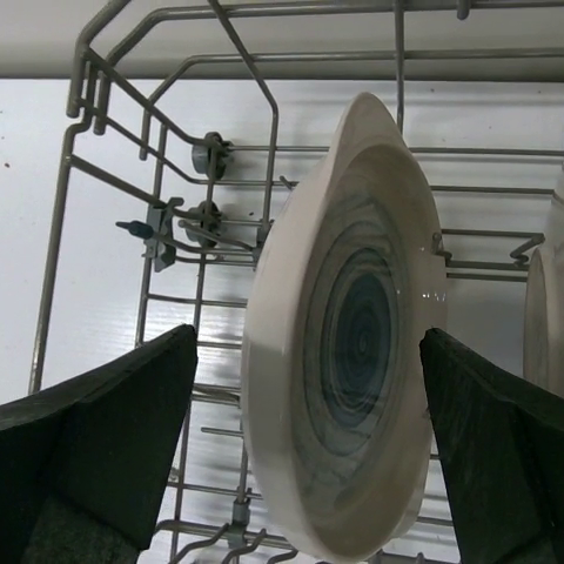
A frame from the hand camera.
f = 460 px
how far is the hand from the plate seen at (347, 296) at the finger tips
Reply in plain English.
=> The distance from the fingertips to the plate seen at (347, 296) is 1.8 inches.
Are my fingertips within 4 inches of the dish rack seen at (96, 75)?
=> No.
